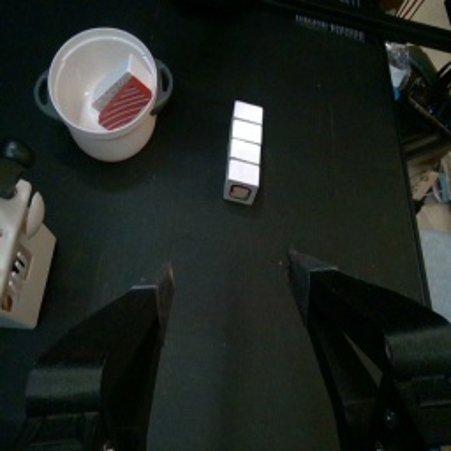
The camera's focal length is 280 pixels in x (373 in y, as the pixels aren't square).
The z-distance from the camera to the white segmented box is 32.4 cm.
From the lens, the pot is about 32.4 cm away.
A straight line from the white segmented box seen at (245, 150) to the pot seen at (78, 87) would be 20.6 cm long.
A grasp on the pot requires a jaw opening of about 11.1 cm.
